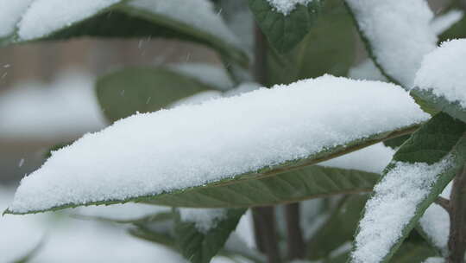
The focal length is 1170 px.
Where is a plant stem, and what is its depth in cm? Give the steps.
Pixel: (294, 232)
Opposite edges: (292, 203), (297, 259)
Apparent size = √((297 - 292)² + (259 - 203)²) = 56 px
Physical size ≈ 2.4 cm
Distance = focal length · physical size / apparent size = 1170 · 2.4 / 56 = 50.1 cm
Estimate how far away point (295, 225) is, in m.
0.505
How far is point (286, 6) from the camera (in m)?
0.366
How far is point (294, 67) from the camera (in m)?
0.502
